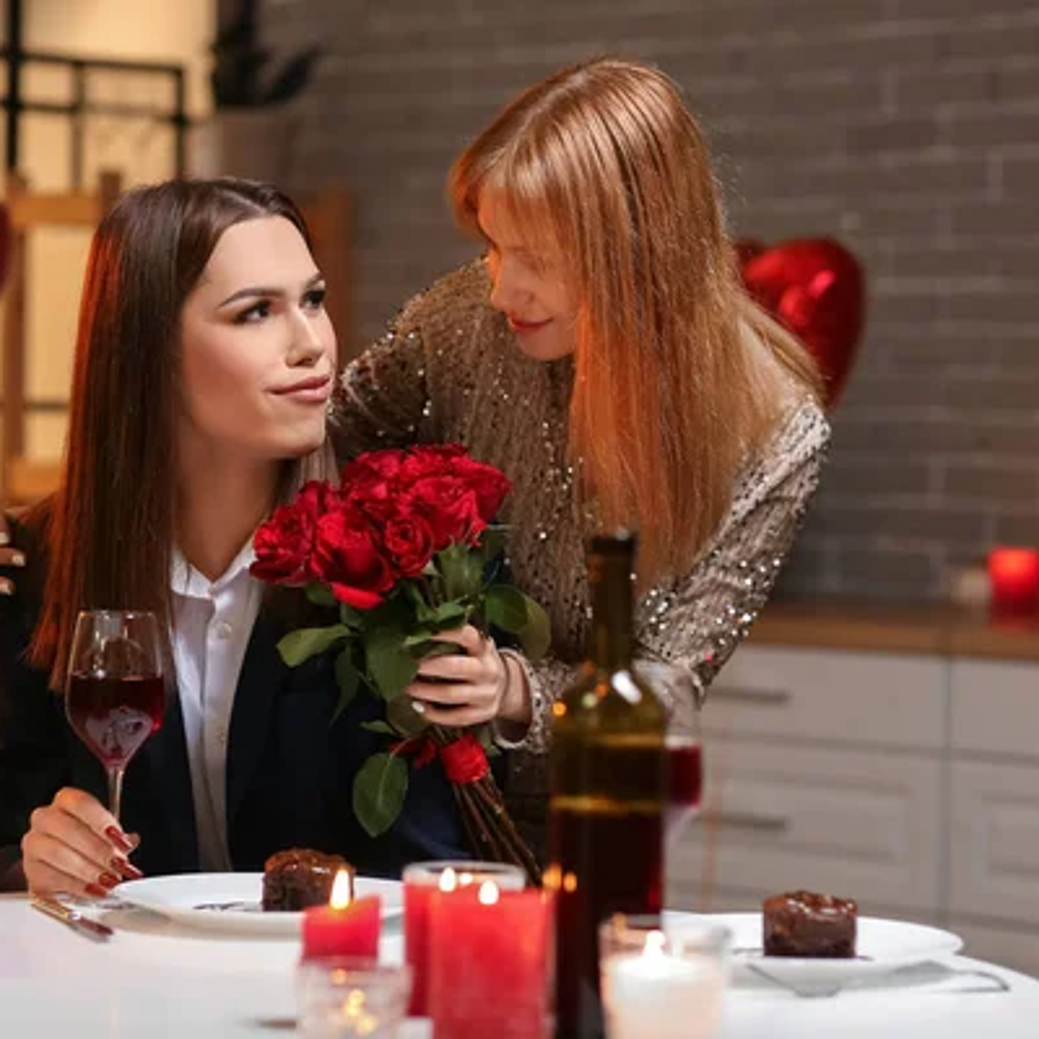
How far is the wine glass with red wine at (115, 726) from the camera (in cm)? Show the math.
Endpoints: (127, 610), (116, 818)
Physical span ≈ 15.0 cm
Apparent span = √((127 − 116)² + (818 − 610)²) = 208 px
Focal length ≈ 2590 px
Depth = focal length × physical span / apparent span = 2590 × 15.0 / 208 = 186.8 cm
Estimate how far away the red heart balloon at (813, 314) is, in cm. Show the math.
Endpoints: (739, 249), (841, 393)
Physical span ≈ 27.5 cm
Apparent span = √((841 − 739)² + (393 − 249)²) = 176 px
Depth = focal length × physical span / apparent span = 2590 × 27.5 / 176 = 404.7 cm
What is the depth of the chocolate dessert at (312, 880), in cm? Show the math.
Endpoints: (262, 878), (352, 878)
Physical span ≈ 6.1 cm
Apparent span = 352 − 262 = 90 px
Depth = focal length × physical span / apparent span = 2590 × 6.1 / 90 = 175.5 cm
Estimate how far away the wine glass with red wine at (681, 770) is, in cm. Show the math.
Endpoints: (678, 683), (677, 835)
Physical span ≈ 8.6 cm
Apparent span = √((678 − 677)² + (835 − 683)²) = 152 px
Depth = focal length × physical span / apparent span = 2590 × 8.6 / 152 = 146.5 cm
